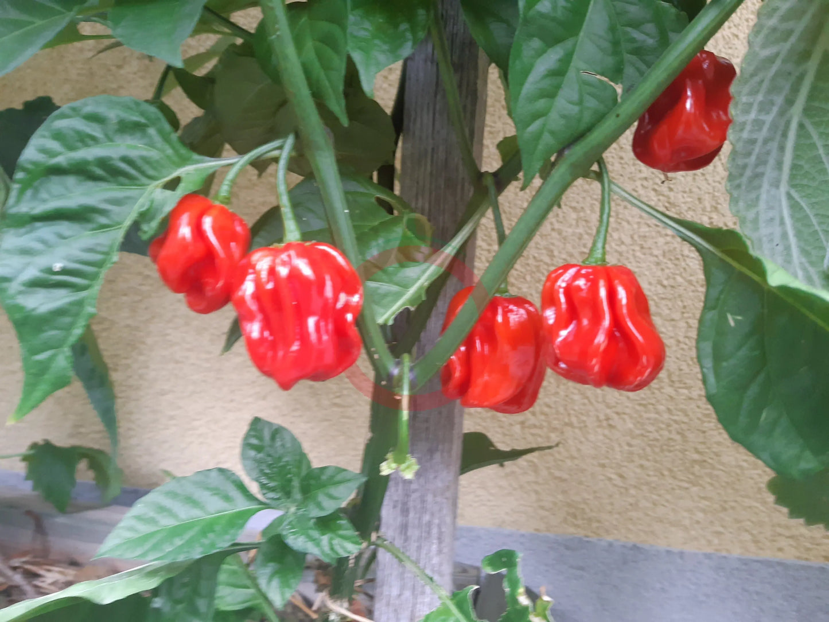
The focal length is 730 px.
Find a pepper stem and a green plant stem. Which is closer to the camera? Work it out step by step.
Pepper stem: at (403, 446), depth: about 24.8 cm
Green plant stem: at (452, 95), depth: about 28.9 cm
Compare the depths: 24.8 < 28.9
Closer: pepper stem
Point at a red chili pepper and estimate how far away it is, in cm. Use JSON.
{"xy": [299, 310], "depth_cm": 22.9}
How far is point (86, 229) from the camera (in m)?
0.222
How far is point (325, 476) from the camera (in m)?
0.296
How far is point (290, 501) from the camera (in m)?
0.302
